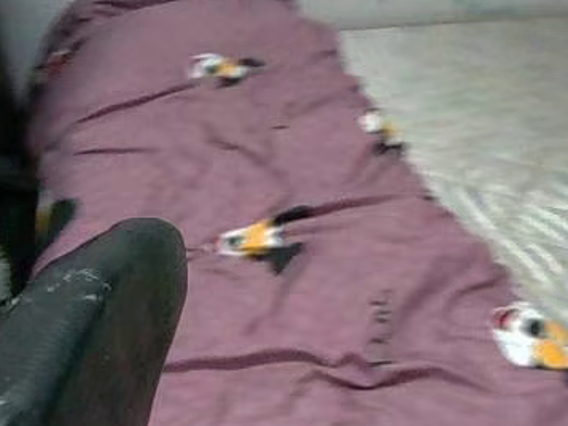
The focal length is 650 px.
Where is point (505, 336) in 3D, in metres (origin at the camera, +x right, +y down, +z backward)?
(0.205, 0.115, -0.584)

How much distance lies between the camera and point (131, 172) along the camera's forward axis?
852mm

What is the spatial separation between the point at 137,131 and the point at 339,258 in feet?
1.31

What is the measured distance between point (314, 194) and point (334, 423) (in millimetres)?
339

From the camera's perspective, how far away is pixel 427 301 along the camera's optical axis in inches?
24.19

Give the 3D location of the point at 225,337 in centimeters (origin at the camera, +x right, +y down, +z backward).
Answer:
(-5.3, 11.4, -59.6)

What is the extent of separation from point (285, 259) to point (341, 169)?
198 mm

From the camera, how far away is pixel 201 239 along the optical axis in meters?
0.73

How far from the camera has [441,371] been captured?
21.36 inches

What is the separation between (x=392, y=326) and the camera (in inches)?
22.92

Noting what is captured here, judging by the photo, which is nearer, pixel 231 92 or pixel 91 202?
pixel 91 202

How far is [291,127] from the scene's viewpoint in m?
0.92

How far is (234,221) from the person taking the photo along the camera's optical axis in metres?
0.75

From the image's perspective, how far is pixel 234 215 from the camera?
762 mm

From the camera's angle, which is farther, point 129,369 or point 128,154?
point 128,154

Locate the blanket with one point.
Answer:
[309, 361]

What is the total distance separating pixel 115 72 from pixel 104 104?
85 millimetres

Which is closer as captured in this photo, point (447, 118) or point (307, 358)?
point (307, 358)
